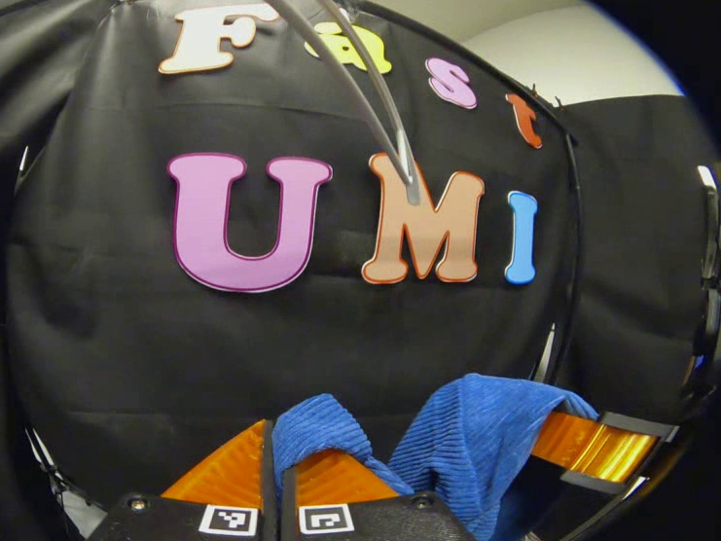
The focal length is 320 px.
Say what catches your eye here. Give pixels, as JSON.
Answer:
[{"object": "blue cloth", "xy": [475, 431]}]

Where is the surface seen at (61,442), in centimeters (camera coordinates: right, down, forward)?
(-54.4, 39.1, 29.6)

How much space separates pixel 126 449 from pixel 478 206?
989 mm

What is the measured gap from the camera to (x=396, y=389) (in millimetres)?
640

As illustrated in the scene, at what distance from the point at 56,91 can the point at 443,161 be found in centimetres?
86.2

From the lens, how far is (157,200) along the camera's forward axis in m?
0.446

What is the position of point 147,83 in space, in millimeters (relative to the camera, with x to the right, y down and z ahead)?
(-385, -444, 405)

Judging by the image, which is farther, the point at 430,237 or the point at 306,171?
the point at 430,237

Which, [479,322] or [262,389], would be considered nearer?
[262,389]

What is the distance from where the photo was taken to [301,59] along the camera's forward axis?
53.9 cm

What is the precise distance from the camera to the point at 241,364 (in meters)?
0.512

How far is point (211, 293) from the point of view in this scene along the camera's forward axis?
495 millimetres

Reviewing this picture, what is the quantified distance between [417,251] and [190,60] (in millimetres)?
674

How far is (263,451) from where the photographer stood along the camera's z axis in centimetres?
9.9

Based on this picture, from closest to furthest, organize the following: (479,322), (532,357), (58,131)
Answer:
(58,131), (479,322), (532,357)

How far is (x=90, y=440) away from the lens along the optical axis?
33.3 centimetres

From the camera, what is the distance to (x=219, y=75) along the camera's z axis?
0.467 metres

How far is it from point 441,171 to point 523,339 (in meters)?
0.580
